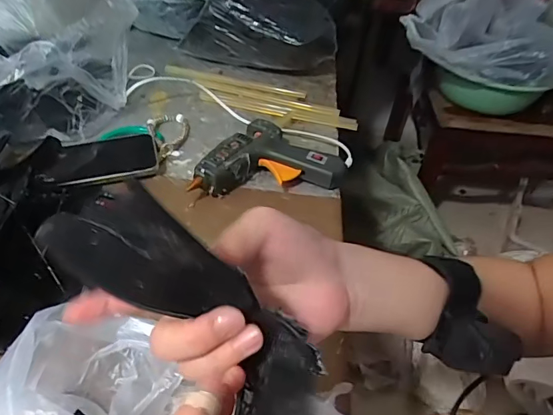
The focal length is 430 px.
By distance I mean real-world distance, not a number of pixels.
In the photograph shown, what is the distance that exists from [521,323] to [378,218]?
2.812 feet

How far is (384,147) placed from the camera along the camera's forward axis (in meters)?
1.386

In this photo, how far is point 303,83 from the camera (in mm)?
804

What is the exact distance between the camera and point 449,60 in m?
1.063

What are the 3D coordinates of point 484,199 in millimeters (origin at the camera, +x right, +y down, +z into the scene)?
(775, -28, 1668)

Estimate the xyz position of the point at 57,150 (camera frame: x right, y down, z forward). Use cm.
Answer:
(-33.4, -8.7, 64.2)

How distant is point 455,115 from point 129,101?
2.838 ft

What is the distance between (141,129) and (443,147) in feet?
3.018

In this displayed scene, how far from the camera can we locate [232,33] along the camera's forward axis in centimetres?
77.8

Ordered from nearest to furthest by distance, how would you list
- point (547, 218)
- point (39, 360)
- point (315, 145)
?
point (39, 360) < point (315, 145) < point (547, 218)

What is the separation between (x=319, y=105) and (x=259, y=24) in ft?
0.589

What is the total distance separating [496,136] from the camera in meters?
1.213

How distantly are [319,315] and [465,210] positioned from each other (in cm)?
149.2

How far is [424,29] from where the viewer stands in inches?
41.13

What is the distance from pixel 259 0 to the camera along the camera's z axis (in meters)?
0.764

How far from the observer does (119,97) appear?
67.1cm

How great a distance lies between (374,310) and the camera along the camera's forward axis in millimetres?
290

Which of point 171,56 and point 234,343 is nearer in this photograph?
point 234,343

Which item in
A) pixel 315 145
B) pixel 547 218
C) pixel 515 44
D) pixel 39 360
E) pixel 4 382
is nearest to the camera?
pixel 4 382

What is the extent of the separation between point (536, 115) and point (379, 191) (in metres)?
0.449

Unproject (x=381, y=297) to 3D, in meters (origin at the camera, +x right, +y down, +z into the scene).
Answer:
(0.069, 0.059, 0.290)

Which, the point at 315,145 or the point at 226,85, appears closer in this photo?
the point at 315,145

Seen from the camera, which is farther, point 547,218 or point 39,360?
point 547,218
